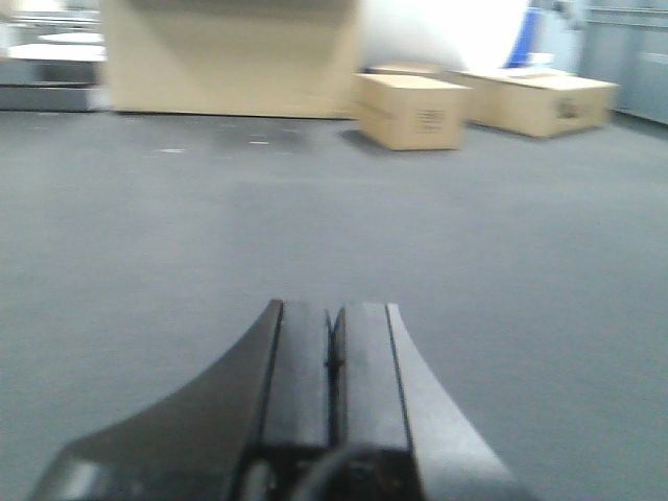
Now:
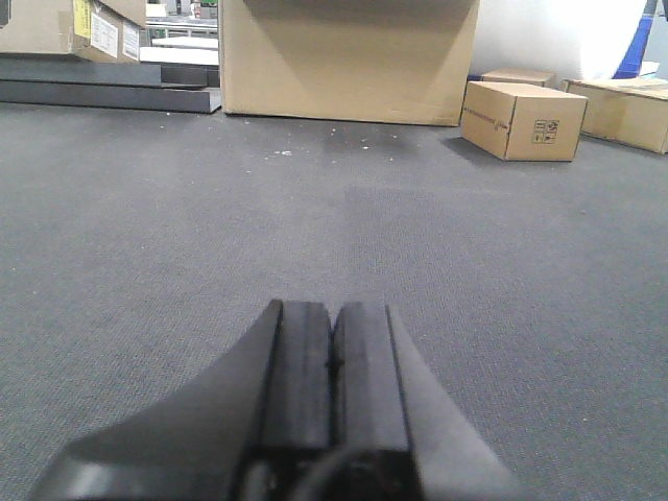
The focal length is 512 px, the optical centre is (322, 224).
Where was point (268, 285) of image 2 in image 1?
[135, 291]
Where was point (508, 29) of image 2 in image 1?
[397, 23]
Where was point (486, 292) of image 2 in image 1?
[366, 281]
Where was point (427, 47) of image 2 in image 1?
[318, 40]
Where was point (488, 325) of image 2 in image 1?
hidden
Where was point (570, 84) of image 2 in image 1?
[456, 75]
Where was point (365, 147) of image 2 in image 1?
[257, 142]
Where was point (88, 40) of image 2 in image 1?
out of view
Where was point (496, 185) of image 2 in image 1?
[385, 175]
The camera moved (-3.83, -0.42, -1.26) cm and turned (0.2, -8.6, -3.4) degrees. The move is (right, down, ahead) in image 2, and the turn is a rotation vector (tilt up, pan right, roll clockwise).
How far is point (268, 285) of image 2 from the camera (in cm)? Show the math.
Same point in image 1: (135, 291)
Lens distortion: small
With the camera's turn undone = (135, 291) rotated by (-0.2, 8.6, 3.4) degrees = (215, 281)
Shift in x = 215 − 268 = -53 px
Pixels from centre = 215 − 322 = -107 px
Depth = (focal length × move right − pixels from centre × move ahead) / shift = (512 × (-3.83) − (-107) × (-1.26)) / (-53) = (-1960.96 − 134.82) / (-53) = -2095.78 / (-53) = 39.5 cm
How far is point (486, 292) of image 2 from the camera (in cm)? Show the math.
Same point in image 1: (366, 281)
Lens distortion: small
With the camera's turn undone = (366, 281) rotated by (-0.2, 8.6, 3.4) degrees = (441, 289)
Shift in x = 441 − 486 = -45 px
Pixels from centre = 441 − 322 = 119 px
Depth = (focal length × move right − pixels from centre × move ahead) / shift = (512 × (-3.83) − 119 × (-1.26)) / (-45) = (-1960.96 − (-149.94)) / (-45) = -1811.02 / (-45) = 40.2 cm
